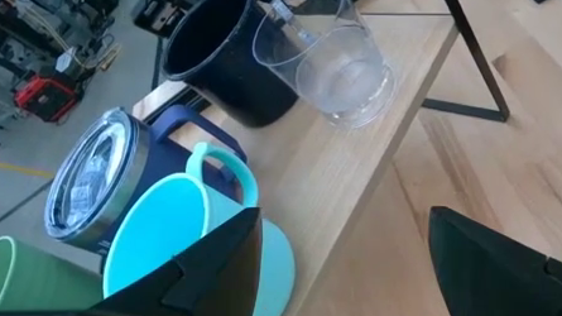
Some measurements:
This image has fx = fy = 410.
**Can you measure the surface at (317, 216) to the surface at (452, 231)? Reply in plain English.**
Straight line: 19.9 cm.

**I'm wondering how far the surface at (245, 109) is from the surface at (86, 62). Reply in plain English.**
Close to 480.9 cm.

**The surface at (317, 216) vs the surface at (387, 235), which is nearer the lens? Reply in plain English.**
The surface at (317, 216) is closer.

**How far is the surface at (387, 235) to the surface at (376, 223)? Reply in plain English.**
The distance is about 1.9 cm.

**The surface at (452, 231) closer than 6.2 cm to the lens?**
no

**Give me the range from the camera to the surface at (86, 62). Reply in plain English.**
That's 457.6 cm.

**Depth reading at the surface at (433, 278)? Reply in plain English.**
Around 35.8 cm.

